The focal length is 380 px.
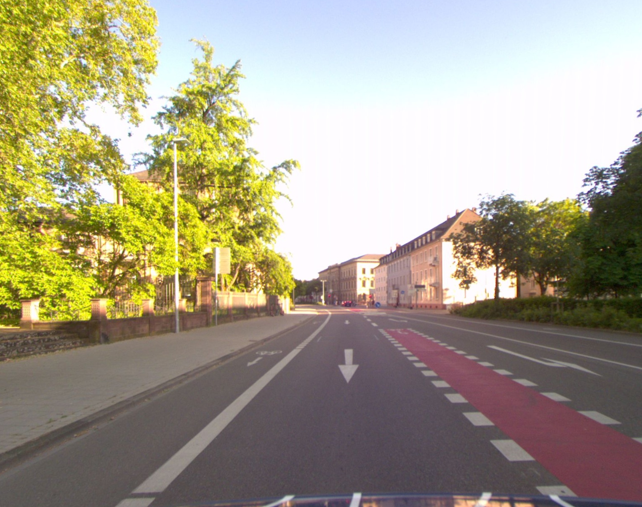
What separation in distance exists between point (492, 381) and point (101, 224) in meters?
15.7

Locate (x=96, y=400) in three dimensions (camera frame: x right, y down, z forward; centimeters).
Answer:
(-364, 244, 642)

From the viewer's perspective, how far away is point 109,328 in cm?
1343

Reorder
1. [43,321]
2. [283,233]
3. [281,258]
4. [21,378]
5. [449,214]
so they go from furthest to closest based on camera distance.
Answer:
[449,214] > [283,233] > [281,258] > [43,321] > [21,378]

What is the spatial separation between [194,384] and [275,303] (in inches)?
1252

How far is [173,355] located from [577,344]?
13162 millimetres

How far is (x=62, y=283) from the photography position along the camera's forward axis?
15.9 metres

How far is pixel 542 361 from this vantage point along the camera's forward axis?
351 inches

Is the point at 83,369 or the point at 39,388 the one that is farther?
the point at 83,369

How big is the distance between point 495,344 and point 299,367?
7.22 meters

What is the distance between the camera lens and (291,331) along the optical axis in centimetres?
2119

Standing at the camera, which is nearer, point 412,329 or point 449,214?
point 412,329

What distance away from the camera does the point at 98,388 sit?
24.0 feet

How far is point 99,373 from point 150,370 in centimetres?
98

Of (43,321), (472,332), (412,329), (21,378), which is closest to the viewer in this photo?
(21,378)

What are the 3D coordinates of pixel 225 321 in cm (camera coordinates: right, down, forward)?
(-586, 436, 2441)

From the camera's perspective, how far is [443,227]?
65.7 metres

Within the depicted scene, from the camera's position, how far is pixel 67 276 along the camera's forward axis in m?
16.3

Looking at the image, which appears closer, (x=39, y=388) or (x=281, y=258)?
(x=39, y=388)

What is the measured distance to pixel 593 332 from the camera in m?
17.4

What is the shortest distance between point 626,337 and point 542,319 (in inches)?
324

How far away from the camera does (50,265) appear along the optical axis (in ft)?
52.0

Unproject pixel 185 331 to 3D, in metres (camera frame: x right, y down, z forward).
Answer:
(-6.38, 3.80, 18.77)
